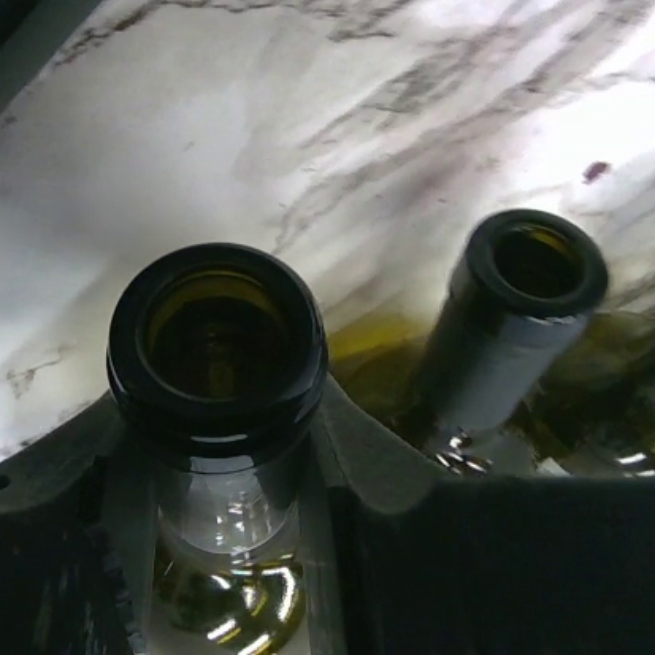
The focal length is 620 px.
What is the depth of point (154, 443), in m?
0.093
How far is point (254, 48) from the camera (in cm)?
11.1
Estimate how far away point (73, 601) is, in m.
0.061
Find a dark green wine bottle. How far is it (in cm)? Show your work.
Position in the image: (528, 283)
Edge pixels: (440, 316), (551, 362)
Span in pixels = sqrt((551 - 440)^2 + (362 - 316)^2) = 120 px
True span: about 2.6 cm
Distance from the camera = focal length * true span / span in pixels = 620 * 2.6 / 120 = 13.4 cm
